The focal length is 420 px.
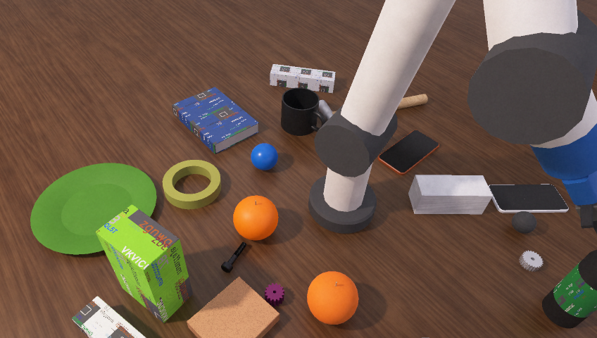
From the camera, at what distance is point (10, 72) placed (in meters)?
1.083

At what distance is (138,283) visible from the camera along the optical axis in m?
0.598

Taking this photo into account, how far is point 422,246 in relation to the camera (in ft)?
2.569

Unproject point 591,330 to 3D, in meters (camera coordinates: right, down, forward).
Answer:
(0.480, 0.264, 0.687)

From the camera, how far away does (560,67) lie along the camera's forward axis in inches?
13.86

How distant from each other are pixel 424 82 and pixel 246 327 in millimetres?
836

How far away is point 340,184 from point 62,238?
19.52 inches

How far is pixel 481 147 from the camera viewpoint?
3.247 ft

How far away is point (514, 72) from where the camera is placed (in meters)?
0.375

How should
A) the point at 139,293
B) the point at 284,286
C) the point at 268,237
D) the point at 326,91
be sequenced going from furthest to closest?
the point at 326,91 → the point at 268,237 → the point at 284,286 → the point at 139,293

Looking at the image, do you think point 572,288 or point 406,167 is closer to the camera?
point 572,288

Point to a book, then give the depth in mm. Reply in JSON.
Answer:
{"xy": [215, 120], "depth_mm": 956}

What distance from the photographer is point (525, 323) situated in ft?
2.258

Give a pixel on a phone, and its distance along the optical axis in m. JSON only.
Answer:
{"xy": [527, 198], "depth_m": 0.872}

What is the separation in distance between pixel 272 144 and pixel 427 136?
14.42 inches

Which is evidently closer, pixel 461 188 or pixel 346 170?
pixel 346 170

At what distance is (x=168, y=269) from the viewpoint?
58.9 centimetres

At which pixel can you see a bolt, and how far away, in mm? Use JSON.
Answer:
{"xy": [229, 264], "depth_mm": 710}

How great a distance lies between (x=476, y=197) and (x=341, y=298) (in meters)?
0.360

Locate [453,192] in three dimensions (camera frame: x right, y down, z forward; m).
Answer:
(0.297, 0.045, 0.803)
